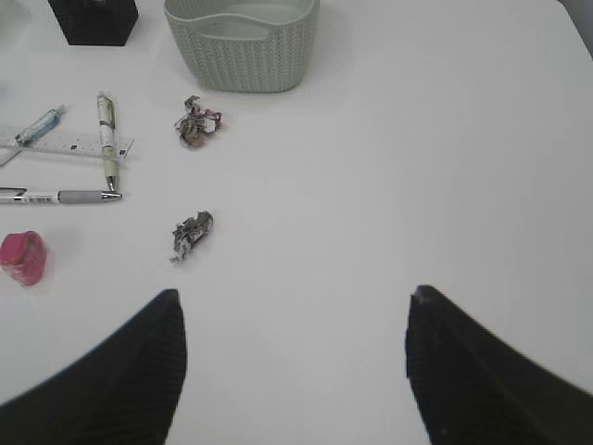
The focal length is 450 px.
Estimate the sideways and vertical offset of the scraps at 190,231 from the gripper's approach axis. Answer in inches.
left by 3 in / down by 4 in

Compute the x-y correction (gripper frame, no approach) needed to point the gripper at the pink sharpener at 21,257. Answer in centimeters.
left by 21 cm / down by 11 cm

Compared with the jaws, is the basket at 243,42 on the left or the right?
left

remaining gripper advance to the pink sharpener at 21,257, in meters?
0.22 m

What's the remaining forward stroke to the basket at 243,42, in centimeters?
37 cm

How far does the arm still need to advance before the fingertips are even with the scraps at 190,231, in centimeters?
25 cm

